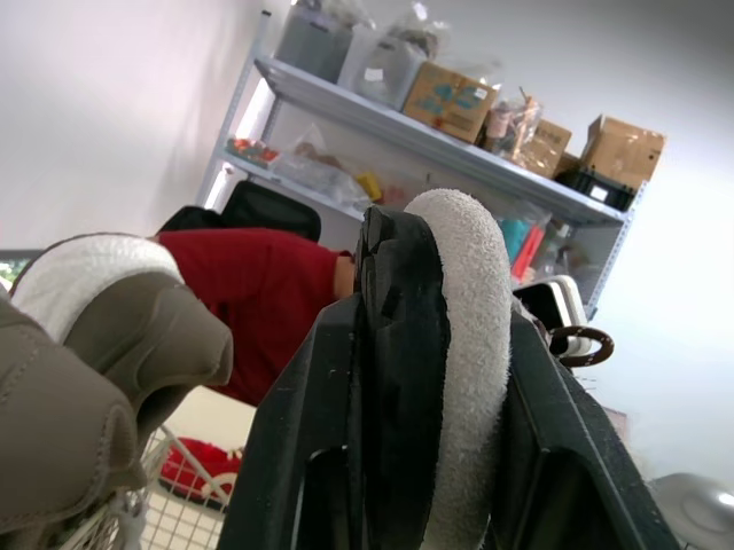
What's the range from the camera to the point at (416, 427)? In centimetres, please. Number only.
6.2
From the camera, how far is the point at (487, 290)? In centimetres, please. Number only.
6.6
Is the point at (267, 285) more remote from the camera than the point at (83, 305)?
yes
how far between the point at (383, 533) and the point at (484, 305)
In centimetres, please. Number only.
3.5
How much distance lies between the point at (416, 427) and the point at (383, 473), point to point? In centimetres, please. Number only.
0.8
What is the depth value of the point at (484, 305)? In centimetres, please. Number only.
6.5
